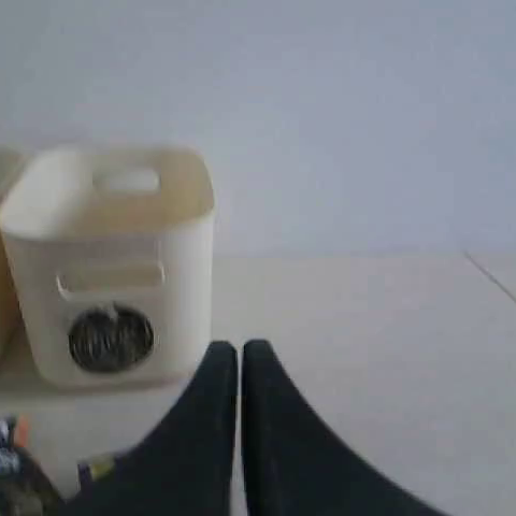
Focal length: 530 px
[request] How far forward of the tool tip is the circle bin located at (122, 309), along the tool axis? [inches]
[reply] 10.9
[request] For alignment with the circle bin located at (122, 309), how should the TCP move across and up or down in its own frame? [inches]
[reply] 3.7 left, then 5.2 down
